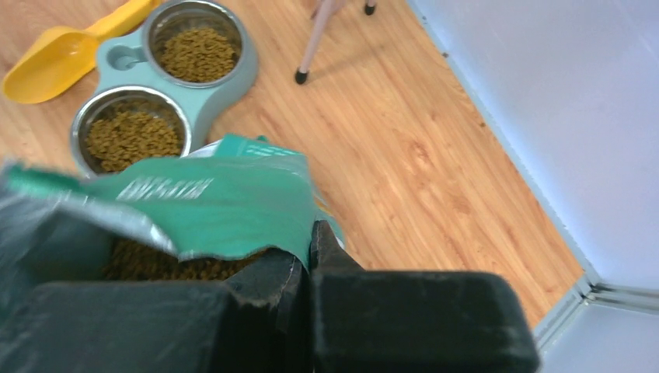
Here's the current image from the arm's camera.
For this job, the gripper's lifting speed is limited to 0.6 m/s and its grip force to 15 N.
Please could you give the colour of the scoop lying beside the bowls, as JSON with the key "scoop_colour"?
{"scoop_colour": "yellow"}
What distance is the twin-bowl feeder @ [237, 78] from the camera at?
458 mm
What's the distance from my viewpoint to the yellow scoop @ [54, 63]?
414 mm
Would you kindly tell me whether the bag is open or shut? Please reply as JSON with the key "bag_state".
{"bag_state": "open"}
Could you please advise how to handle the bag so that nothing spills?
Keep its open end upright.
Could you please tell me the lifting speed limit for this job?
The lifting speed limit is 0.6 m/s.
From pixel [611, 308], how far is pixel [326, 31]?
718 mm
